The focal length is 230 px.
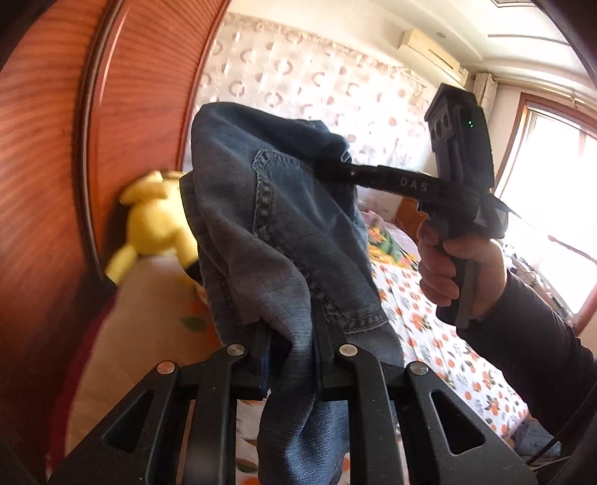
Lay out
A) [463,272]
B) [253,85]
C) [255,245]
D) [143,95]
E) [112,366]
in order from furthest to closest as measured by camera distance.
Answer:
[253,85] > [143,95] > [112,366] > [463,272] > [255,245]

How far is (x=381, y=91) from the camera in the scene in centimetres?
155.4

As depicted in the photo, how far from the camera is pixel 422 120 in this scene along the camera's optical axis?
1.699 m

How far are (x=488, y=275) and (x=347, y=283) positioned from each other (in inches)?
5.24

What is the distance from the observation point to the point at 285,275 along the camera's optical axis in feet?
0.367

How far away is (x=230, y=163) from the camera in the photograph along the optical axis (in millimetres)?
133

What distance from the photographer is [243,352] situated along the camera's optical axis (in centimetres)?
7.8

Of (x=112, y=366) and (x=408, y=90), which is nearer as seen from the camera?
(x=112, y=366)

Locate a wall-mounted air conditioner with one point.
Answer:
(429,50)

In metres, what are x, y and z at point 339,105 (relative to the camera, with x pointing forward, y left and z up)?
(1.629, -0.388, 1.223)

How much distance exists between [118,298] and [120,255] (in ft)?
0.352

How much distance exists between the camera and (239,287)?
10.9 cm

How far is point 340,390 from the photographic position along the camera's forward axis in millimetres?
67

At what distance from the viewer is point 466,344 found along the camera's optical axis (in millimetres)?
340

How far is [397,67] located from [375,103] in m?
0.463

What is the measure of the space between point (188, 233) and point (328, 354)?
514 millimetres

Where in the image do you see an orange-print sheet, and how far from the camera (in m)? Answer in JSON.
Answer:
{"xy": [440, 347], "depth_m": 0.321}

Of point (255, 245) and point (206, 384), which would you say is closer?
point (206, 384)

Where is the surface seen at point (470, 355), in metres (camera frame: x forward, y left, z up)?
(0.316, -0.348, -0.206)

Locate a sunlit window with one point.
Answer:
(556, 209)
